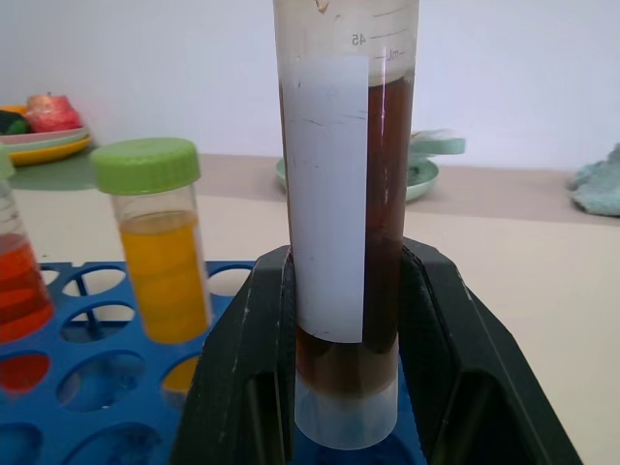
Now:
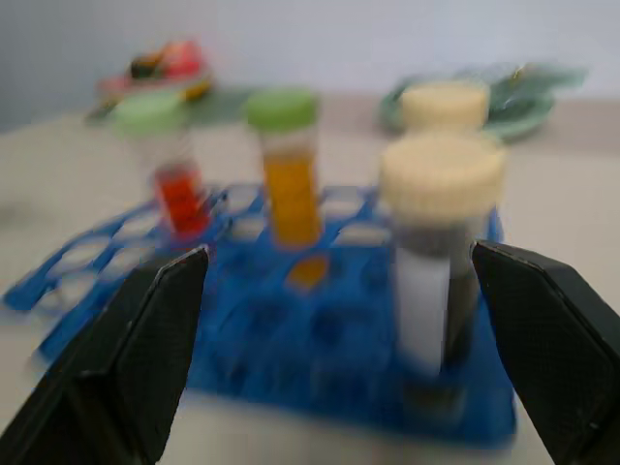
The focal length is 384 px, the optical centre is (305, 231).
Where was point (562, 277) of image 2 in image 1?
on the gripper
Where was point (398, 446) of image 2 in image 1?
out of view
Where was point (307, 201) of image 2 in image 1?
[191, 279]
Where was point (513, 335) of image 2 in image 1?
on the gripper
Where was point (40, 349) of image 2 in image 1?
out of view
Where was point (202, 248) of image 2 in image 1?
on the gripper
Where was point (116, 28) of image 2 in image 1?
out of view
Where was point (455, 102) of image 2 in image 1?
hidden
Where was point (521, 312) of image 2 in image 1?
on the gripper
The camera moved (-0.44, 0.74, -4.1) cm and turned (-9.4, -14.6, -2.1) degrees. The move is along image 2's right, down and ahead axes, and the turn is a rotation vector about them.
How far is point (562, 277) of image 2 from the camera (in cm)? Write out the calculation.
Same point in image 1: it moves with the camera, so can't triangulate
Depth by eye ≈ 7.0 cm
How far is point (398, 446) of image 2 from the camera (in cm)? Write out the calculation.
Same point in image 1: out of view, so can't triangulate
Depth by eye ≈ 15.4 cm
